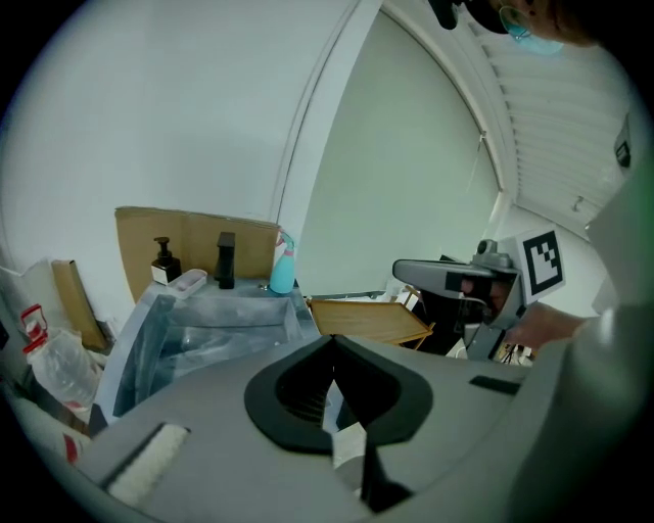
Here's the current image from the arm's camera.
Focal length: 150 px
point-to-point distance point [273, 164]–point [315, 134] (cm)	17.4
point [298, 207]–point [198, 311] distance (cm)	47.1
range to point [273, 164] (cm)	44.2
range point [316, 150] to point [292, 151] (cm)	7.9
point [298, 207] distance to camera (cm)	52.7
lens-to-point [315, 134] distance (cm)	42.9
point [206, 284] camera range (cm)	40.9
